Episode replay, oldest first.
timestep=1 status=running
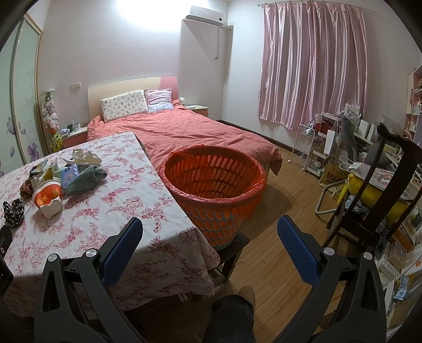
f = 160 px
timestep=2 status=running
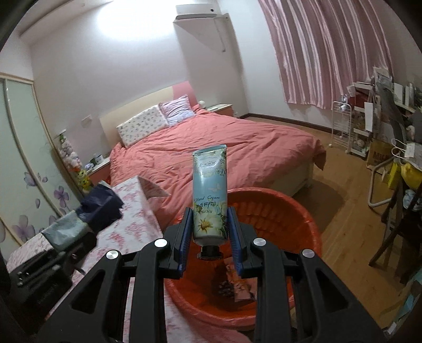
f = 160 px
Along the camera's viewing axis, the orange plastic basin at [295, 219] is 265 mm out.
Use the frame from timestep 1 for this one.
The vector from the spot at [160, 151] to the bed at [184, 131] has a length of 472 mm.
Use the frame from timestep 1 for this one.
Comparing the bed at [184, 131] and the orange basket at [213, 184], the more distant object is the bed.
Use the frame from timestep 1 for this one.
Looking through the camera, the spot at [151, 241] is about 210 mm away.
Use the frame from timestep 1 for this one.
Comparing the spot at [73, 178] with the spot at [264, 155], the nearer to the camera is the spot at [73, 178].
